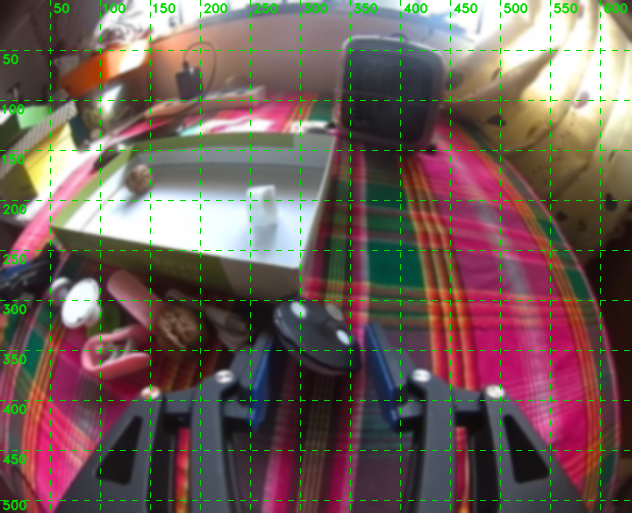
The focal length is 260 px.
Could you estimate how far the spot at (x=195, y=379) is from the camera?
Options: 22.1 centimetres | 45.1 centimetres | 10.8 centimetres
10.8 centimetres

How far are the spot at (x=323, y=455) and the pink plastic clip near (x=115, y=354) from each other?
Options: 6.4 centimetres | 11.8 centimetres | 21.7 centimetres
11.8 centimetres

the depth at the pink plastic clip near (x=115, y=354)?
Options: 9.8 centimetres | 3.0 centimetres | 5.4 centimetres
9.8 centimetres

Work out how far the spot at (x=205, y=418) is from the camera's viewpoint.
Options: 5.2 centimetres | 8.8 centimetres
5.2 centimetres

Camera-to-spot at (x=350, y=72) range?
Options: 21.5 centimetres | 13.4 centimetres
21.5 centimetres

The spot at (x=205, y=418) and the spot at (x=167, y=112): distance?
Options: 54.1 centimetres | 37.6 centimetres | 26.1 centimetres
54.1 centimetres

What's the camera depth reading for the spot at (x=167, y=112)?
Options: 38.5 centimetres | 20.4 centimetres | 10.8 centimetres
38.5 centimetres

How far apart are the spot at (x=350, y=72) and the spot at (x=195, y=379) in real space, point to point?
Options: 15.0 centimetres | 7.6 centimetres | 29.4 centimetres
29.4 centimetres

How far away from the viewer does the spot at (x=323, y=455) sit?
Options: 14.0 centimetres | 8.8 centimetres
8.8 centimetres

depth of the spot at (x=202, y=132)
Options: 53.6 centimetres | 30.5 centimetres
30.5 centimetres

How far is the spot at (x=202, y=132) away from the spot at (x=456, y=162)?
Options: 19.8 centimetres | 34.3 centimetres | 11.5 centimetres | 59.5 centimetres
34.3 centimetres

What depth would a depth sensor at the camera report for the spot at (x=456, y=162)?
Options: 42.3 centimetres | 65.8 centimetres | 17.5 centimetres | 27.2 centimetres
27.2 centimetres

